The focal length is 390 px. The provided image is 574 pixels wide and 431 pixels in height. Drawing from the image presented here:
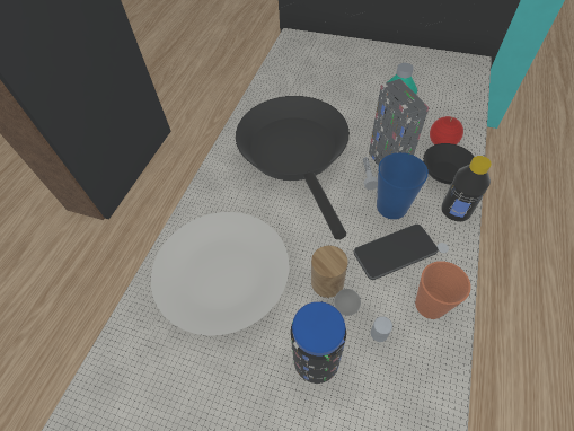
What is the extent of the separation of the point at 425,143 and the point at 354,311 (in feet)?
1.440

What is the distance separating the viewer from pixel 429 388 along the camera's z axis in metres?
0.556

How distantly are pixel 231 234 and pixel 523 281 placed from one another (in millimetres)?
1482

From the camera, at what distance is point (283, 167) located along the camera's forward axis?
0.818 metres

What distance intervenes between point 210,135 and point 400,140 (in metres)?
1.733

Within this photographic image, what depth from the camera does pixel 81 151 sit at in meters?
1.676

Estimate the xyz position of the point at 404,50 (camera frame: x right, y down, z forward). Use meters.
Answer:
(0.316, -0.445, 1.054)

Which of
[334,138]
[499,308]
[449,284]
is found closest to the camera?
[449,284]

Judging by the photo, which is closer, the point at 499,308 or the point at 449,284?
the point at 449,284

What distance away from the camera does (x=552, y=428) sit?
132.5cm

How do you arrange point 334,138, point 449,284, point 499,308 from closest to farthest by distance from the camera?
point 449,284
point 334,138
point 499,308

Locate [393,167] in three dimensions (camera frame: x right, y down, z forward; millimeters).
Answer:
(194, -88, 711)

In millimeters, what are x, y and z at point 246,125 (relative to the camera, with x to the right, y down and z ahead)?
(-90, -197, 859)

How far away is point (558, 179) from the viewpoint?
1.969 metres

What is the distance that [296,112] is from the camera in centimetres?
90.3

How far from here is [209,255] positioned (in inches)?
27.59

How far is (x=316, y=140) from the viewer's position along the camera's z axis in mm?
861

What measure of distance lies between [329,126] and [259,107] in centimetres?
16.3

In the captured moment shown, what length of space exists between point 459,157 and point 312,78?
1.381ft

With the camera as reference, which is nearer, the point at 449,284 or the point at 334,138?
the point at 449,284

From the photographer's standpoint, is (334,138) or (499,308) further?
(499,308)

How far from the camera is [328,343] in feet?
1.477

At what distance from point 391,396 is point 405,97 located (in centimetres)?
48.5
